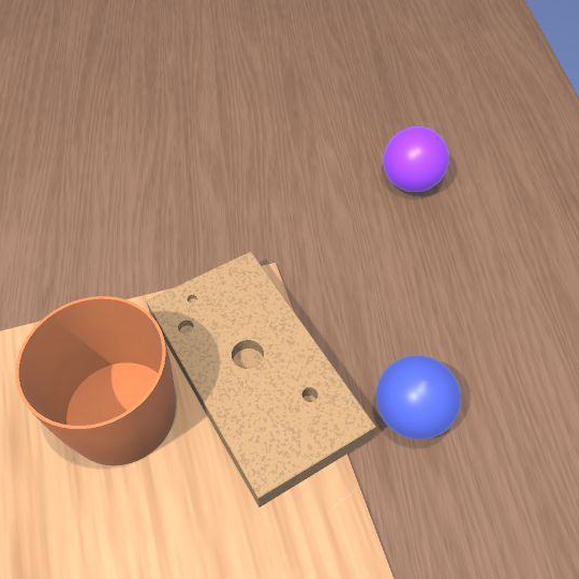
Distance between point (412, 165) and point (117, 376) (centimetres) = 20.5
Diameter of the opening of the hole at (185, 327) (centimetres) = 0.8
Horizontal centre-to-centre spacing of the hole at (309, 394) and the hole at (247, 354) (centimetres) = 3.8
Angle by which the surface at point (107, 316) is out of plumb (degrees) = 2
